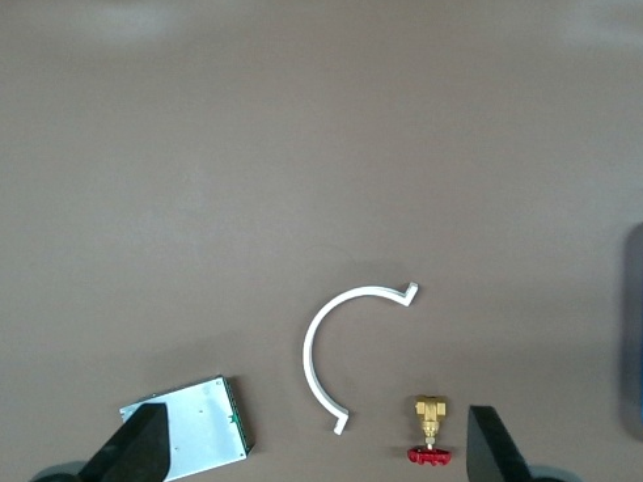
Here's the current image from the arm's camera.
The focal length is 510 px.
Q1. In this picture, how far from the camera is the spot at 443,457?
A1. Its depth is about 570 mm.

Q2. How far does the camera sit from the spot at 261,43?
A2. Roughly 641 mm.

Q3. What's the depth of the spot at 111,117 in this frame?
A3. It's roughly 659 mm from the lens.

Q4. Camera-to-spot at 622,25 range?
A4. Approximately 595 mm.

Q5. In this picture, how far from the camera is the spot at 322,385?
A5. About 623 mm from the camera.

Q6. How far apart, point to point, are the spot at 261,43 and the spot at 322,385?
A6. I get 432 mm.

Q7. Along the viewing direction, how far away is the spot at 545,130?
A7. It's 602 mm away.

